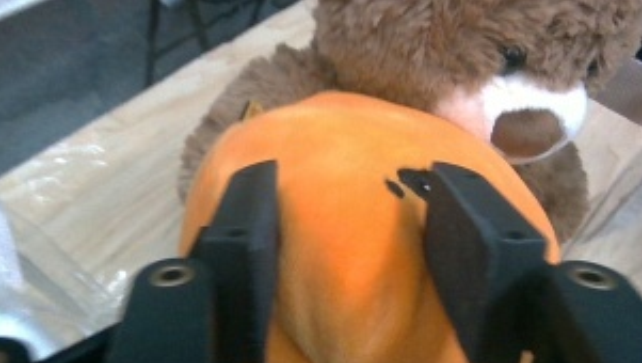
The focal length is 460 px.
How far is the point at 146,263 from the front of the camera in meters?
0.321

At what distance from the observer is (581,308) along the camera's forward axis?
0.212ft

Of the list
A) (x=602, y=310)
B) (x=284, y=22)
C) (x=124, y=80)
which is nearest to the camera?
(x=602, y=310)

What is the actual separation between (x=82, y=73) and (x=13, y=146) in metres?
0.300

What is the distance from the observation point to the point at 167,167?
0.375 meters

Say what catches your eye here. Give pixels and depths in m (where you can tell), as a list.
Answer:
- brown teddy bear (500, 26): 0.147 m
- orange plush toy (361, 282)

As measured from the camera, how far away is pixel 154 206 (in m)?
0.351

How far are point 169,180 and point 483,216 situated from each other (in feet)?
1.056

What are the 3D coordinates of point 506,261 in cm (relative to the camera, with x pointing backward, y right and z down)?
(-7.4, 3.0, 1.3)

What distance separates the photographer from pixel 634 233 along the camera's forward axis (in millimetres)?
340

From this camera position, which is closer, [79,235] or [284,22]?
[79,235]

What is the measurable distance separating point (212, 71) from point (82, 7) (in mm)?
1390

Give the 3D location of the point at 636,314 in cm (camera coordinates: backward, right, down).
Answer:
(-6.4, 4.3, 1.8)

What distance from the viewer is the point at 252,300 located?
0.076 meters

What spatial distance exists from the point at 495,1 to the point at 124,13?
5.349 feet

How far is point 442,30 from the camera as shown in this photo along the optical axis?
0.502 feet

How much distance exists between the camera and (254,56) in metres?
0.466

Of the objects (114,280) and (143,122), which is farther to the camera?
(143,122)
